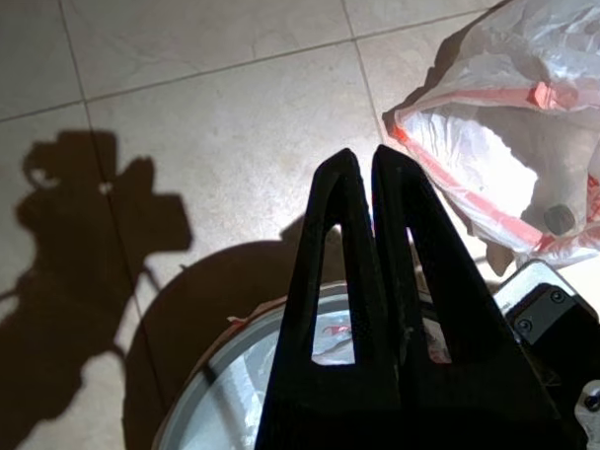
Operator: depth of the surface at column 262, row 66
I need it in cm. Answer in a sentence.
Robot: Seen from the camera, the surface at column 262, row 66 lies at a depth of 69.4 cm.
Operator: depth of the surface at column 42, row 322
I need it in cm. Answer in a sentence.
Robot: Seen from the camera, the surface at column 42, row 322 lies at a depth of 67.9 cm.
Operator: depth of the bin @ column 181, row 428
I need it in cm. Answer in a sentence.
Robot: Seen from the camera, the bin @ column 181, row 428 lies at a depth of 41.2 cm.
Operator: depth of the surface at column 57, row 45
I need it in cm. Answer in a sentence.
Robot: Seen from the camera, the surface at column 57, row 45 lies at a depth of 68.4 cm.
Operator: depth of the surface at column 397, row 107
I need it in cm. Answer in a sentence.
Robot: Seen from the camera, the surface at column 397, row 107 lies at a depth of 70.0 cm.
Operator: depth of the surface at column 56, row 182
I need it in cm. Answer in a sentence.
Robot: Seen from the camera, the surface at column 56, row 182 lies at a depth of 68.1 cm.
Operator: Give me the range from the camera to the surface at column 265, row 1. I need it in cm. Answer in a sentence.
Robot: Relative to the camera, the surface at column 265, row 1 sits at a depth of 69.4 cm.
